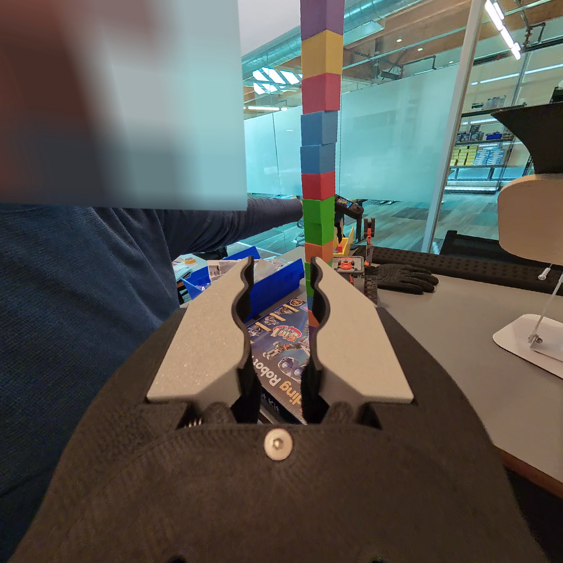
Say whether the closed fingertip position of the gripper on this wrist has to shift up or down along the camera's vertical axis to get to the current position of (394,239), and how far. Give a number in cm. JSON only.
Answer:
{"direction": "up", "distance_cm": 67.3}

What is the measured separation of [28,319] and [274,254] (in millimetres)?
3625

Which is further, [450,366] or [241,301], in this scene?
[450,366]

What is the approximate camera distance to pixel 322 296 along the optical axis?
0.101 m

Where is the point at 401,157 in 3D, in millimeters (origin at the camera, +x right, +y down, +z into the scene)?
(1050, -1088, 2070)

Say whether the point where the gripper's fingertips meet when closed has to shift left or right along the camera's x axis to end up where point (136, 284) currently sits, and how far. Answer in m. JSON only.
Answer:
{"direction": "left", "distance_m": 0.187}

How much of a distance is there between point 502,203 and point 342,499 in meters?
0.503

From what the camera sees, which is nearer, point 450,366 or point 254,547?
point 254,547

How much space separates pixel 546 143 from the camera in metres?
0.241

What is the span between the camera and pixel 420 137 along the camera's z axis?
6.303 feet

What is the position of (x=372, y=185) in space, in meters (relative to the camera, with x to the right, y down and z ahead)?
(0.907, -0.957, 2.346)

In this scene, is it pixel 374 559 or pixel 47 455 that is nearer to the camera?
pixel 374 559

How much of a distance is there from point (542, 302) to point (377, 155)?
2.054m

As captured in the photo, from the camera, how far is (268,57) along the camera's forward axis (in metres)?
2.545

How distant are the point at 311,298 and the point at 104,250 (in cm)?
24.5

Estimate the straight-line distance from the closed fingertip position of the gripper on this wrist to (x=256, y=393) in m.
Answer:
0.300

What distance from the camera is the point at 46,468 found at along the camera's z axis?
170 millimetres

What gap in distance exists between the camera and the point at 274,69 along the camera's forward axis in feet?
8.481

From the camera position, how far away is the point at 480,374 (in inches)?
16.48

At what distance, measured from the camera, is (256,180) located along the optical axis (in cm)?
346.8

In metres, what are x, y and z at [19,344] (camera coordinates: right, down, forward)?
(-0.190, 0.046, 0.171)

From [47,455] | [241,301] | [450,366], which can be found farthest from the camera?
[450,366]

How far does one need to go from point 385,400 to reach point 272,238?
4.469 metres

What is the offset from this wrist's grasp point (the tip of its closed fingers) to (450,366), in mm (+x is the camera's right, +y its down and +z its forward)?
(314, 173, 287)

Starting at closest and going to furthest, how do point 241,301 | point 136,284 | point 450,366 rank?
point 241,301, point 136,284, point 450,366

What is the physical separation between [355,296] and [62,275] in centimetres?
24.5

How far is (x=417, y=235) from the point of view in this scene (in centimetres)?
392.2
